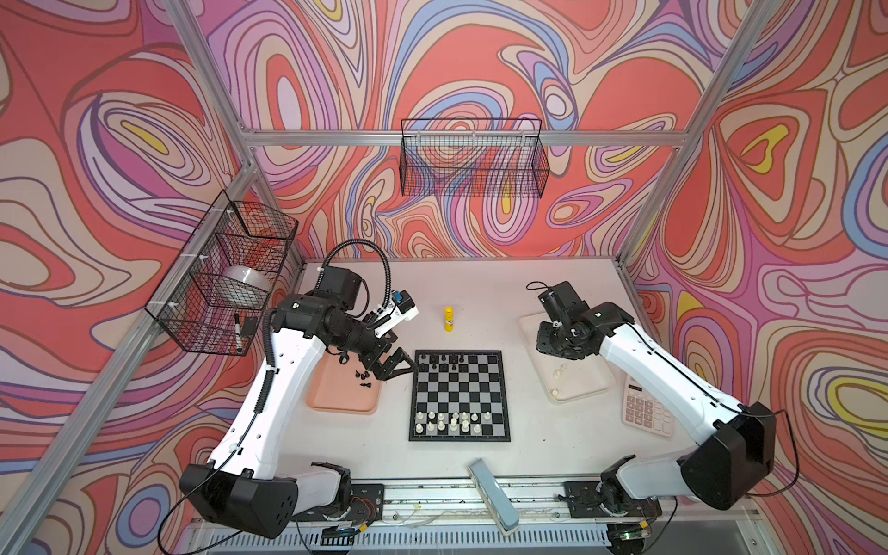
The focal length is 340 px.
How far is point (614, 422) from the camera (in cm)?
87.2
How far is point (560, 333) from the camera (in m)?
0.666
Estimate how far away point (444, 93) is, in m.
0.862
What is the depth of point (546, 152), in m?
0.990
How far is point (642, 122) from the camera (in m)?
0.923
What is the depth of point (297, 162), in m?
0.981
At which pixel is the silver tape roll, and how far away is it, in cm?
(248, 276), 74.9 cm
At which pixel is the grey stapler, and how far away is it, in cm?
(500, 507), 69.5 cm
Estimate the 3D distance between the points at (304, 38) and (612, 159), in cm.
86.9
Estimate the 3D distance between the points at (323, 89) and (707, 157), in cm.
99.6
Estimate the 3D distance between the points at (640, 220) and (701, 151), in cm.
27.9
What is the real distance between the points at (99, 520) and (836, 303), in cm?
126.8
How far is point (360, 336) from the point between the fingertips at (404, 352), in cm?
13.7
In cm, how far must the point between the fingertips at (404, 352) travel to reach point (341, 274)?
22.4
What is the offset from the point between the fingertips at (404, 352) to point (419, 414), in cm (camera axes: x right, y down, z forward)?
1.9, 18.1, 14.7
